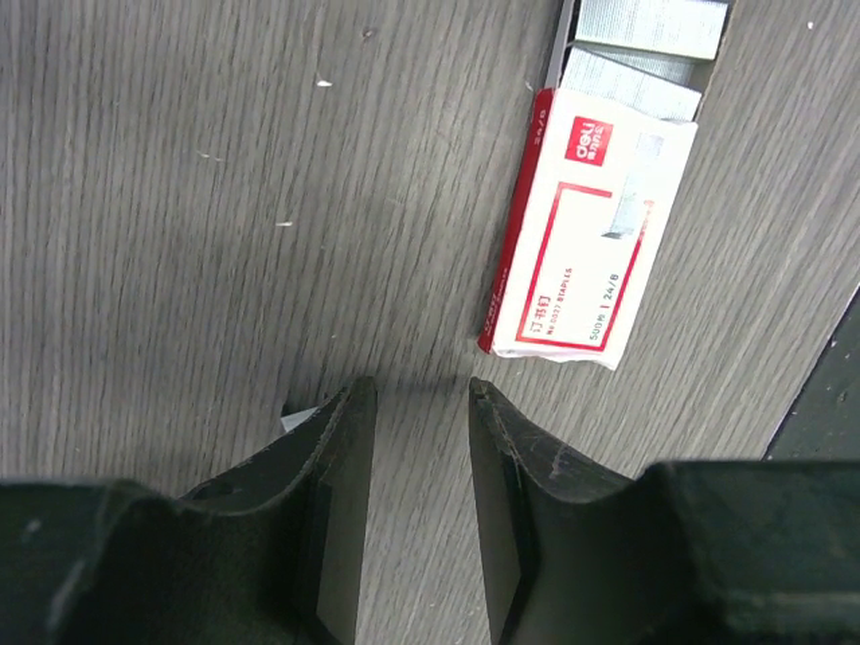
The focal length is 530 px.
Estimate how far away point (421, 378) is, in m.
0.15
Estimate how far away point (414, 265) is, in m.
0.14
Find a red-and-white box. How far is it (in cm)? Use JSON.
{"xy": [601, 168], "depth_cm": 12.7}
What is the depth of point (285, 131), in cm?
12.5
